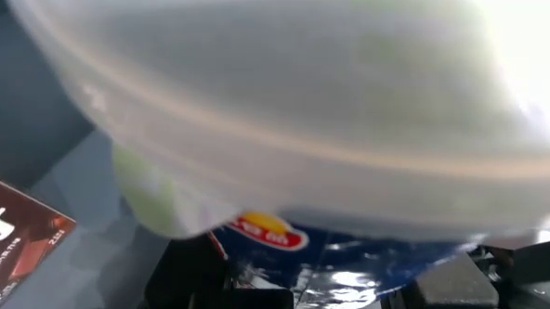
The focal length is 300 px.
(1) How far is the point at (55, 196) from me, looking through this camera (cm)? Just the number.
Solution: 22.8
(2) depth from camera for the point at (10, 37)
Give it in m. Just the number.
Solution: 0.285
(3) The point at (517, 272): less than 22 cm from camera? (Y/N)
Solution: N.
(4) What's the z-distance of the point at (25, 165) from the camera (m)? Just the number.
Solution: 0.235
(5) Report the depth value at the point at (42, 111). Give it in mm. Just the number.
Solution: 257
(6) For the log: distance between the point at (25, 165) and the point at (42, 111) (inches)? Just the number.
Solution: 2.0
